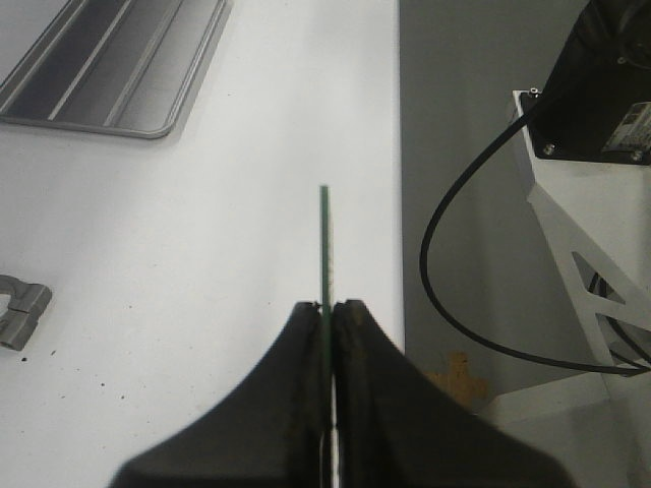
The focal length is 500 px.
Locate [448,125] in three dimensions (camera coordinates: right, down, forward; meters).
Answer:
(0.380, -0.300, 1.562)

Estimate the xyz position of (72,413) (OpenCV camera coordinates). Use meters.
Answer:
(-0.134, 0.102, 0.266)

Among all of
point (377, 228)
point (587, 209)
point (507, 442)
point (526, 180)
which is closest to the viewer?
point (507, 442)

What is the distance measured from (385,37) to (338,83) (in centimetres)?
9.2

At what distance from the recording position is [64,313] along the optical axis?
0.300 meters

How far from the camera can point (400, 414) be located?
7.1 cm

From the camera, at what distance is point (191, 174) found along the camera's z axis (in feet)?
1.227

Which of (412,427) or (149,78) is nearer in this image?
(412,427)

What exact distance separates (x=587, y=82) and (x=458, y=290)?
94.0cm

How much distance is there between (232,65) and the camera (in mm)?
458

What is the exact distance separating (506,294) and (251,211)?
3.402 feet

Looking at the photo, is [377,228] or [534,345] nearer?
[377,228]

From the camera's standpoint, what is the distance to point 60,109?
1.328 ft

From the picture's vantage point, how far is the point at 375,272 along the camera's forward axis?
330 mm

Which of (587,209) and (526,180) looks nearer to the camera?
(587,209)

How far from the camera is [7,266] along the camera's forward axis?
31.7 centimetres

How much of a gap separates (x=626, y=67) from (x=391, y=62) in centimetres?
20.4

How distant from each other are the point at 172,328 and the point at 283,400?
0.790 feet

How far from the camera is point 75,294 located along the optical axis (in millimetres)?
308

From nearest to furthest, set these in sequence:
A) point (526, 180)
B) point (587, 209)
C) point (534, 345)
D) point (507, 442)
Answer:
point (507, 442) → point (587, 209) → point (526, 180) → point (534, 345)

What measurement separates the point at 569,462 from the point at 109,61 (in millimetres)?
675

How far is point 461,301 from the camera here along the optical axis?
1.228 meters

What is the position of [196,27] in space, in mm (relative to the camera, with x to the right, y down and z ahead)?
(-126, -188, 488)
